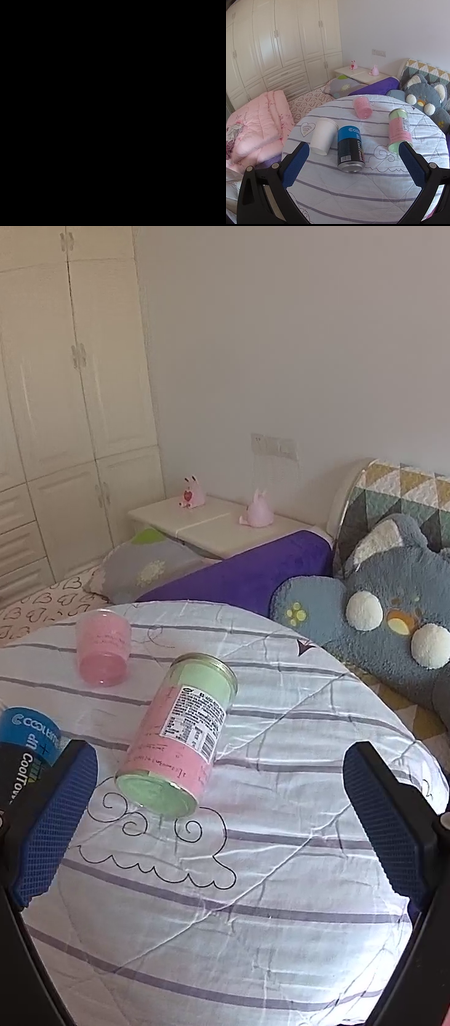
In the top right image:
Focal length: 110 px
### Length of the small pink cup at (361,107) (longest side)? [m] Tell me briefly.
I'd put the small pink cup at (361,107) at 0.086 m.

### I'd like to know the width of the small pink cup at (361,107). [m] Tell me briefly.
About 0.057 m, judging by the image.

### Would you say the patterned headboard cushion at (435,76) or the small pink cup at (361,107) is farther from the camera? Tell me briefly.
I'd go with the patterned headboard cushion.

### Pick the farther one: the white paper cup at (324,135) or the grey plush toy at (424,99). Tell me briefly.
the grey plush toy

